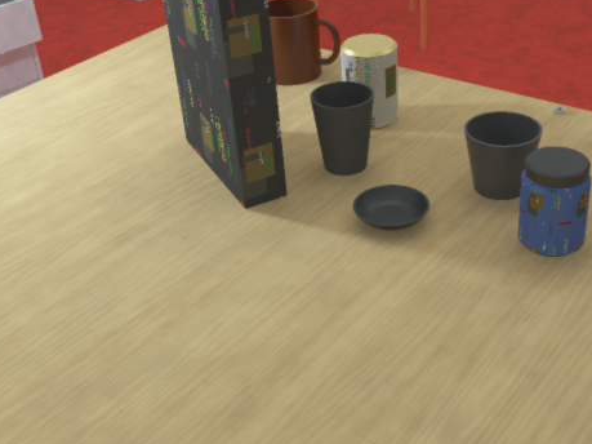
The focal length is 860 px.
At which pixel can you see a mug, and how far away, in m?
[298,40], 1.248 m

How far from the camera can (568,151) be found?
86.4 cm

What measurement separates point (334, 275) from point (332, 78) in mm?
493

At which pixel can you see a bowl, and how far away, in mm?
(391, 207), 978 mm

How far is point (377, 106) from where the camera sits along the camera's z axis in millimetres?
1124

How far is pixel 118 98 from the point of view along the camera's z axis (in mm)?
1293

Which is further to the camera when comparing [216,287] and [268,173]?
[268,173]

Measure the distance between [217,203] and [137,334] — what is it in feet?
0.775

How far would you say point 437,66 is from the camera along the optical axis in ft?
9.469

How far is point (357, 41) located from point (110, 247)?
1.379 ft

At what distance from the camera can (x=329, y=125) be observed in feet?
3.313

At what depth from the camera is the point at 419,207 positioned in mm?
962

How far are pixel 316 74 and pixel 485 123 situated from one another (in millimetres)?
369

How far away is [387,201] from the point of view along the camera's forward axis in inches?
38.76

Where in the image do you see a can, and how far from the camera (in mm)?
(374, 71), 1097 mm

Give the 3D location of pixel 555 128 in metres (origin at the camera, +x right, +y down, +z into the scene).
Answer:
(0.338, -0.122, 1.111)

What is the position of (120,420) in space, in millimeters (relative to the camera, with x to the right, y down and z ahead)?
(-149, 168, 743)

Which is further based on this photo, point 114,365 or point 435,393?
point 114,365

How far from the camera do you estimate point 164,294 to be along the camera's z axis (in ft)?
2.896
